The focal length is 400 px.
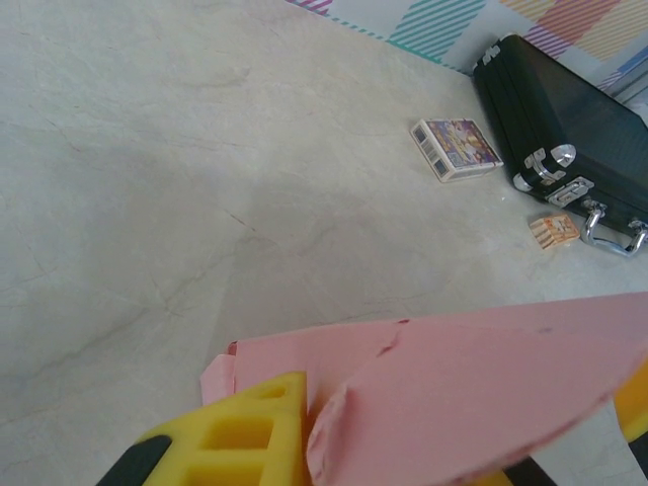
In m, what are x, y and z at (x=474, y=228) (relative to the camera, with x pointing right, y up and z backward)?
(0.139, 0.014, -0.352)

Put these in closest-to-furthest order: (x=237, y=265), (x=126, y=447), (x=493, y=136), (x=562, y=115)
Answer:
1. (x=126, y=447)
2. (x=237, y=265)
3. (x=562, y=115)
4. (x=493, y=136)

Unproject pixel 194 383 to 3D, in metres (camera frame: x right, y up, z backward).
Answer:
(-0.056, -0.063, -0.181)

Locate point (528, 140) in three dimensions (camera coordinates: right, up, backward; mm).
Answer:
(218, 108, -411)

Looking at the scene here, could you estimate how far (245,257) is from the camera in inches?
8.89

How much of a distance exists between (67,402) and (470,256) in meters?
0.290

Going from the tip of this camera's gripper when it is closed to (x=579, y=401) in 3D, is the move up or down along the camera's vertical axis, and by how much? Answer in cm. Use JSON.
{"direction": "up", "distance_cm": 1.6}

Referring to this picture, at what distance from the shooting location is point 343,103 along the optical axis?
347 mm

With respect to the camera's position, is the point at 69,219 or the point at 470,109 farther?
the point at 470,109

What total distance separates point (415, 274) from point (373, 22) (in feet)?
1.055

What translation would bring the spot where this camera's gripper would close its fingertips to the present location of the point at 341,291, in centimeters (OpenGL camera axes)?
(1.4, 0.6, -15.4)

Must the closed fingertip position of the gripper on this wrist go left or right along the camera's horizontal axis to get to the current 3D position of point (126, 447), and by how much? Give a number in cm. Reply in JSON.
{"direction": "left", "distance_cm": 7.8}

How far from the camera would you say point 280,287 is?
0.747 ft

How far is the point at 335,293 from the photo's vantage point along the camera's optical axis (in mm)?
244

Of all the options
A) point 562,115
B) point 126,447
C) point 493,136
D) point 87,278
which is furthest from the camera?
point 493,136

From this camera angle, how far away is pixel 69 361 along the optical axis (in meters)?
0.162

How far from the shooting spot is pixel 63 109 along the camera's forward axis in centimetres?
21.5

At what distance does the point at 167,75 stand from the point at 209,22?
0.260 feet

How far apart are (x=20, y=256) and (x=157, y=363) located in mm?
75

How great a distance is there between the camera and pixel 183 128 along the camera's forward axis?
249 millimetres

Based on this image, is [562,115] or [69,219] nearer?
[69,219]

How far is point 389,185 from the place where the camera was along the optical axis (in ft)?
1.057

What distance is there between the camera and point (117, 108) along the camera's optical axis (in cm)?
23.2

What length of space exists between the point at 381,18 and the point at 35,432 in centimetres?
47.9

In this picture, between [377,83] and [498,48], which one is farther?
[498,48]

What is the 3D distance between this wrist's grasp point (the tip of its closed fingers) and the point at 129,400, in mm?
112

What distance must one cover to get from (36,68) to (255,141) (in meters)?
0.129
